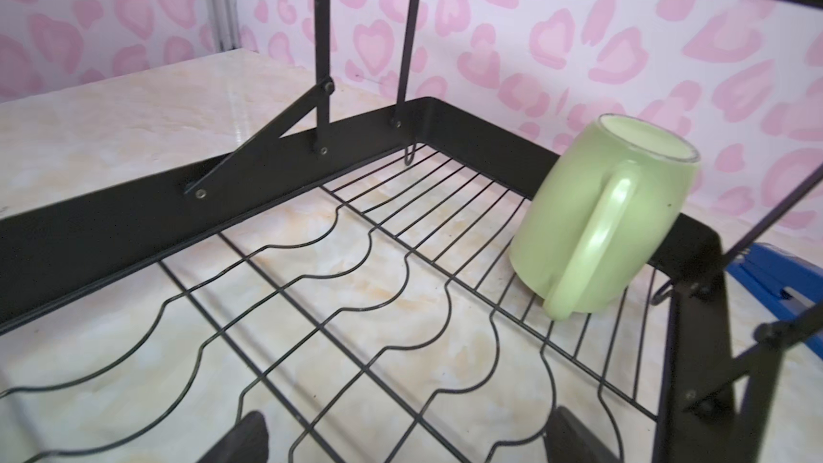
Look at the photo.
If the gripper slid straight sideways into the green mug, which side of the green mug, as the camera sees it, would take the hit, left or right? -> Left.
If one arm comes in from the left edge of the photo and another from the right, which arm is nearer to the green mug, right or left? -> Right.
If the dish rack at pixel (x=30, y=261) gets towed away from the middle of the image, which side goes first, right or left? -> Left.
